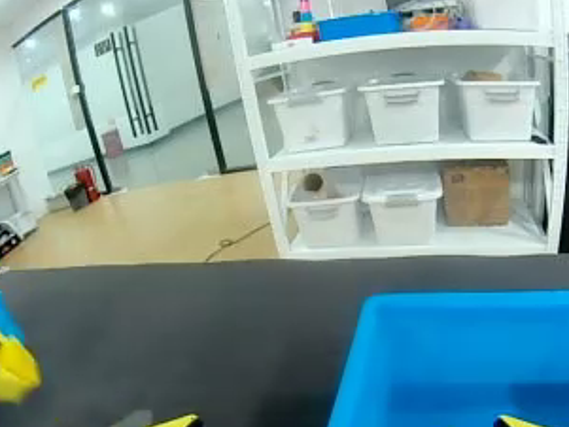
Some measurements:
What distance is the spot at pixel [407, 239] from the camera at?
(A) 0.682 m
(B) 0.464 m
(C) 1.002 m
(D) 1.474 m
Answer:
(D)
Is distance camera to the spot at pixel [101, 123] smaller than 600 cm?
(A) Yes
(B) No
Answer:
(A)
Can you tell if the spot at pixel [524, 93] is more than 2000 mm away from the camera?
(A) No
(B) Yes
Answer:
(A)
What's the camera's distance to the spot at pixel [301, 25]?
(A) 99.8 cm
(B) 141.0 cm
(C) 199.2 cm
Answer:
(B)
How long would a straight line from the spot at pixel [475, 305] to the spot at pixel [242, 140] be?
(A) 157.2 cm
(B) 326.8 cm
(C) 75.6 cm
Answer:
(B)
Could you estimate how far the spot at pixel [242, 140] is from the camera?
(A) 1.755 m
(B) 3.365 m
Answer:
(B)
